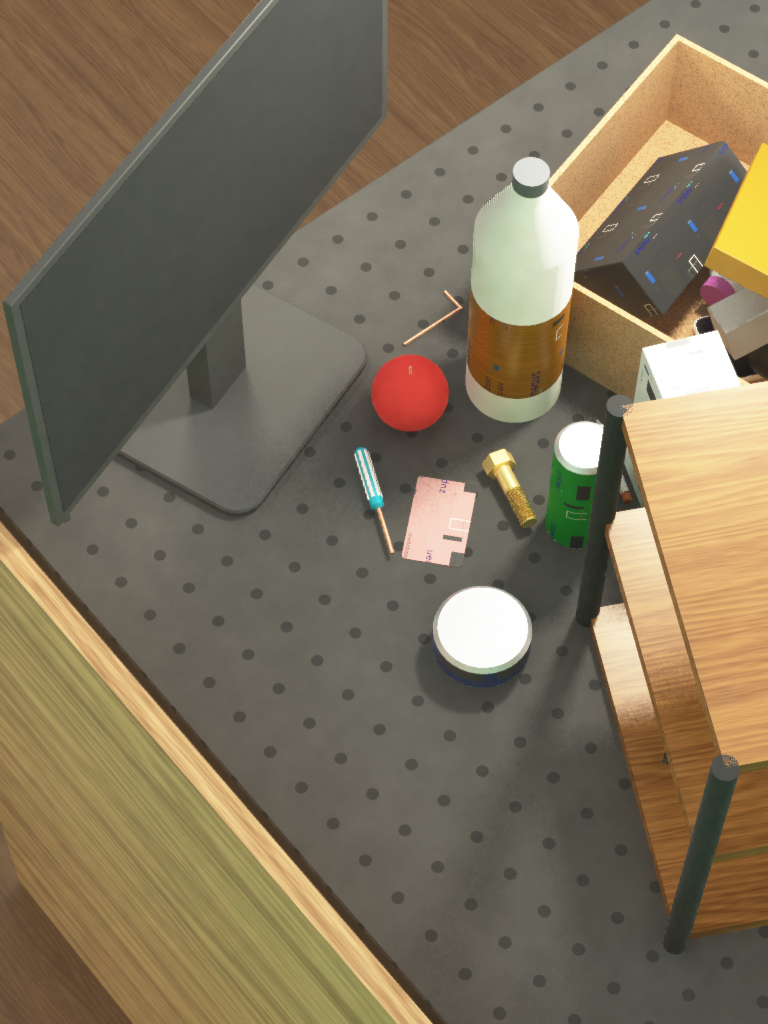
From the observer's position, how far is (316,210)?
3.581 meters

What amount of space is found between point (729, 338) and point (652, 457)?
1.242 ft

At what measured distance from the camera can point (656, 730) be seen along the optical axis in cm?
211.1

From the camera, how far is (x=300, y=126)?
6.930ft

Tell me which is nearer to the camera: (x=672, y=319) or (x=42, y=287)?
(x=42, y=287)

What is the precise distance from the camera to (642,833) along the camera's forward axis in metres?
2.079

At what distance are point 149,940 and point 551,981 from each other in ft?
2.113

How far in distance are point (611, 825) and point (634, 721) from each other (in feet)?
0.303

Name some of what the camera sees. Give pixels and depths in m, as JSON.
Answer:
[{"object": "card", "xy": [439, 521], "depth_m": 2.229}, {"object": "hex key", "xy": [438, 322], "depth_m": 2.335}]

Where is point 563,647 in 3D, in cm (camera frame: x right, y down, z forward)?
(15.5, 11.7, 216.7)

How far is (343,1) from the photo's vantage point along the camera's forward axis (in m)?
2.065

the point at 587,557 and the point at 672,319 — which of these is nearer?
the point at 587,557

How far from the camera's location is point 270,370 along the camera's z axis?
2.299m

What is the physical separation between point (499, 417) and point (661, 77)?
37.4 cm

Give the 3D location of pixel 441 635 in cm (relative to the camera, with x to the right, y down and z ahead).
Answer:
(4.9, 10.5, 213.3)

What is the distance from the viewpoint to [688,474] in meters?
1.859

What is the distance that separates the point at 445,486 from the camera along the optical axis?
2248 millimetres
